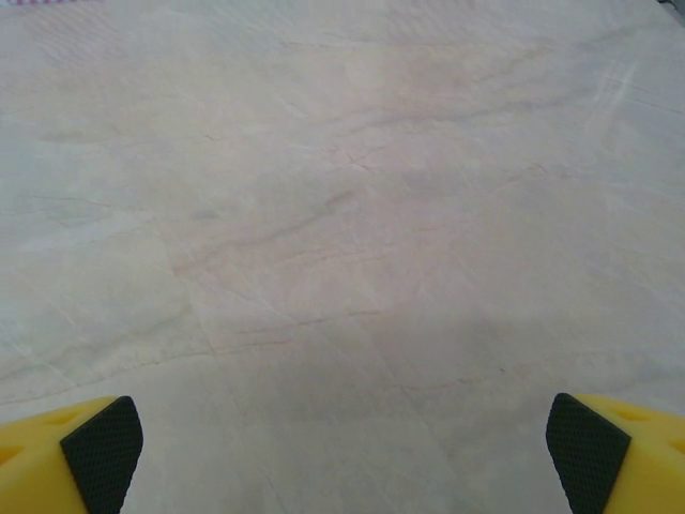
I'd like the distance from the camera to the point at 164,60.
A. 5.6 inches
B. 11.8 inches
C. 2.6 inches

B

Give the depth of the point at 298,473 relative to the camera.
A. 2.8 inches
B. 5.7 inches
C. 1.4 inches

B

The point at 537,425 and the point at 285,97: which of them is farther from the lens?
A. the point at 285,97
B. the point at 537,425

A

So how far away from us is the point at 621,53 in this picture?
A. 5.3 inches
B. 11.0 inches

B

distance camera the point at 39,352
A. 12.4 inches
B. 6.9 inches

B

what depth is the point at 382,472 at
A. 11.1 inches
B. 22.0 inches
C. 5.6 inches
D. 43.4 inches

C

